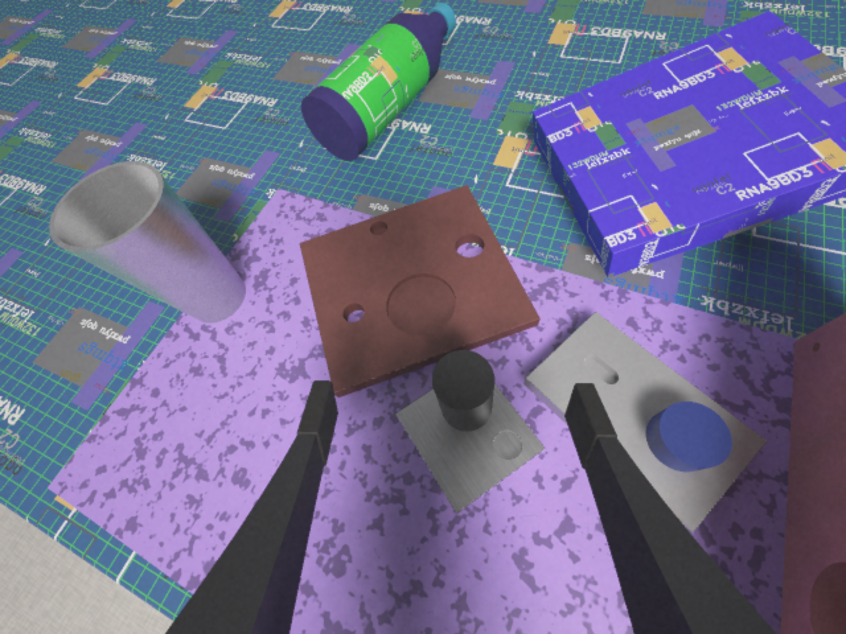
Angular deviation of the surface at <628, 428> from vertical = 90 degrees
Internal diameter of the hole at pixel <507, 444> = 1.8 centimeters
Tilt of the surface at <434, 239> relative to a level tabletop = 0 degrees
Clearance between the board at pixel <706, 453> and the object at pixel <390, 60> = 25.0 centimeters
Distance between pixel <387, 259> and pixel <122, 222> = 18.7 centimeters
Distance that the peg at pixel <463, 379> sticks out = 5.6 centimeters
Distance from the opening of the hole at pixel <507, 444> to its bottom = 0.3 centimeters
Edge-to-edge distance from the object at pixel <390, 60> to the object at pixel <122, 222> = 14.8 centimeters
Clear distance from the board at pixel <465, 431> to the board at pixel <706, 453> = 1.7 centimeters
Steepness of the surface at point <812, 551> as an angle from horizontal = 90 degrees
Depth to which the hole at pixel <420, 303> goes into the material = 0.5 centimeters
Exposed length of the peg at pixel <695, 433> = 2.1 centimeters
